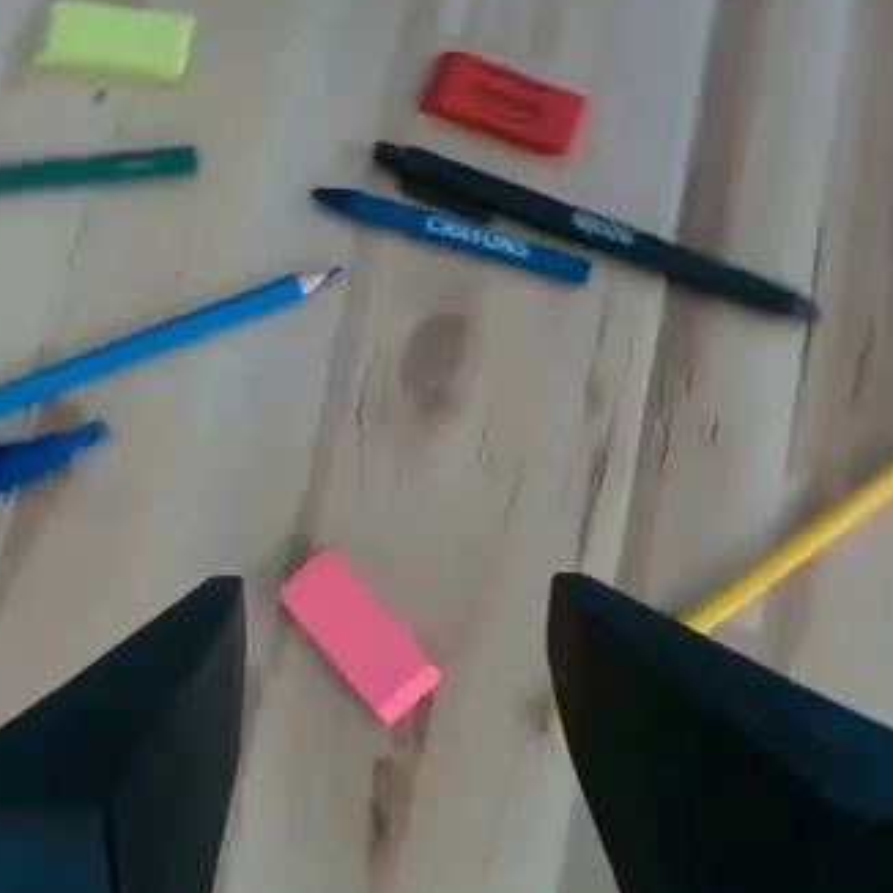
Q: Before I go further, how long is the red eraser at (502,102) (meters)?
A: 0.052 m
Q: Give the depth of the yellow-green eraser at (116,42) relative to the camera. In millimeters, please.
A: 284 mm
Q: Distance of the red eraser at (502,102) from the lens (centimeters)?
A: 28.5 cm
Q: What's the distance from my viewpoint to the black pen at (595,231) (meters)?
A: 0.273 m
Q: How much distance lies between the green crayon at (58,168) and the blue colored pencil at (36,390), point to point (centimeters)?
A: 7.2 cm
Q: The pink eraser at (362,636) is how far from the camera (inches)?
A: 10.0 in
